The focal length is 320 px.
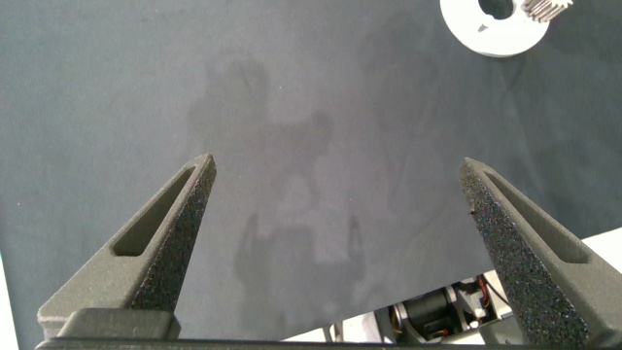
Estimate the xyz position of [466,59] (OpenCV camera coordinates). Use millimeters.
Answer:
(189, -139, 379)

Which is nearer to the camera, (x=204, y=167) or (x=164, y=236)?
(x=164, y=236)

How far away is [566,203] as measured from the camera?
0.37 m

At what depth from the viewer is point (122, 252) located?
0.258 ft

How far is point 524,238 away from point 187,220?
3.85 inches

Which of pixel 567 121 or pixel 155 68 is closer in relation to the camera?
pixel 155 68

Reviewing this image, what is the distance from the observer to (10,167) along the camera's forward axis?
1.047ft

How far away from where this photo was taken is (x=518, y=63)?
0.39 meters

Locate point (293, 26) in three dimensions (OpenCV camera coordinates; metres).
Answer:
(-0.021, -0.171, 0.364)

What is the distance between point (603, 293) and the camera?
2.73 inches

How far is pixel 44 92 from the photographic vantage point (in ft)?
1.08

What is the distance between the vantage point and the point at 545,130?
0.38 m

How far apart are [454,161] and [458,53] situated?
0.13m

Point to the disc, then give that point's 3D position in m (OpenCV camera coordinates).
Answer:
(491,35), at (0.218, -0.168, 0.378)

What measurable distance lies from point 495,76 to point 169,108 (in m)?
0.38

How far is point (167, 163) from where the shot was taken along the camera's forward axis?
333mm

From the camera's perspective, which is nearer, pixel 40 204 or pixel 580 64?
pixel 40 204

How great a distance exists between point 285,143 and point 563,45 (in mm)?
371
